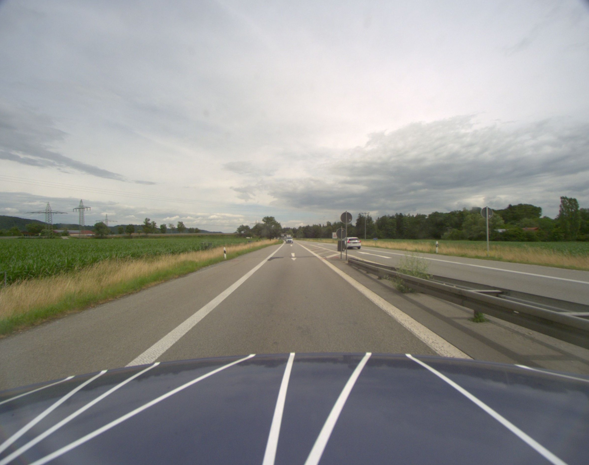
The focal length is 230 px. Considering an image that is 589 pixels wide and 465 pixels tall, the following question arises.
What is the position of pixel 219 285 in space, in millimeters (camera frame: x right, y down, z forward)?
(-2751, 1963, 8202)

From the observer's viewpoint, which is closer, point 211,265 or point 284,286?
point 284,286

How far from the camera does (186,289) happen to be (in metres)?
7.64

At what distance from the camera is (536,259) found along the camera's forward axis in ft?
67.9

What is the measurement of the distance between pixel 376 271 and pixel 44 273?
1830 cm

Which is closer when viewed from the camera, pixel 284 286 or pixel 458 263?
pixel 284 286

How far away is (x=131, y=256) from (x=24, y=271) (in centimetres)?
698

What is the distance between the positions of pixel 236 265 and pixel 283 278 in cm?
619

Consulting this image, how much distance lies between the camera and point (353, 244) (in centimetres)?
2407

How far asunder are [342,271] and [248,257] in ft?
36.5

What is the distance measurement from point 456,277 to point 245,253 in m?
19.1

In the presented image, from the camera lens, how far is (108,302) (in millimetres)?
5966

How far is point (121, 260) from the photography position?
719 inches

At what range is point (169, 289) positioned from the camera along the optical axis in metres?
7.71

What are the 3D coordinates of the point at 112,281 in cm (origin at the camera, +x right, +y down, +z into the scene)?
(-1031, 276, 1256)

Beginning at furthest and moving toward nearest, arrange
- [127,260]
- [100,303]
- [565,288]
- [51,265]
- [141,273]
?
[127,260] → [51,265] → [141,273] → [565,288] → [100,303]

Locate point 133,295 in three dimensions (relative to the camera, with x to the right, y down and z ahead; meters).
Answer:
(-5.03, 1.97, 6.92)

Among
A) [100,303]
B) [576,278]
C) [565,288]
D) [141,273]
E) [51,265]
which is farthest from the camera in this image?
[51,265]

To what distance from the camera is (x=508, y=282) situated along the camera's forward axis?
7.63m

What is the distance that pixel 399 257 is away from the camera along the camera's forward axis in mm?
16362

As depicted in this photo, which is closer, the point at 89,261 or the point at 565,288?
the point at 565,288

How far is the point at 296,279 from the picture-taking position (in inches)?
350

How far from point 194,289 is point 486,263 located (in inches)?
586
